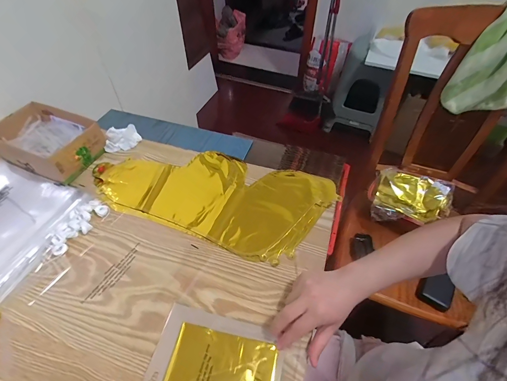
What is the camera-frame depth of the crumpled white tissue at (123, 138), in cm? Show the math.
Opposite edges: (105, 144), (142, 138)
Physical span across the line of sight ≈ 8.1 cm
Span in the image = √((142 − 105)² + (144 − 138)²) = 37 px
Focal length ≈ 280 px
Depth = focal length × physical span / span in the image = 280 × 8.1 / 37 = 61.3 cm
